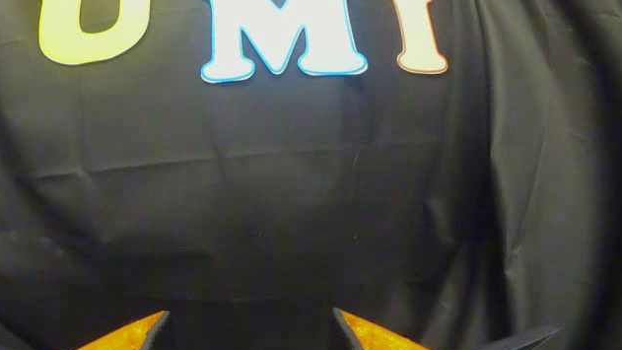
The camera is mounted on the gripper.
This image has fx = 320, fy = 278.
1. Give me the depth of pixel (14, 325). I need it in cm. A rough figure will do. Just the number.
57
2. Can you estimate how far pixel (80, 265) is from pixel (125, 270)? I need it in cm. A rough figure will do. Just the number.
13
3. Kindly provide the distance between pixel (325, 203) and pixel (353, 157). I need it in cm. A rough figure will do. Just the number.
14
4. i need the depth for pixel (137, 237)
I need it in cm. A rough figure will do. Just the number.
65
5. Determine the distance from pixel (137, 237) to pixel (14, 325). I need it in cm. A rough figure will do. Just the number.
64
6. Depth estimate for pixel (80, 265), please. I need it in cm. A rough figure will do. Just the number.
63
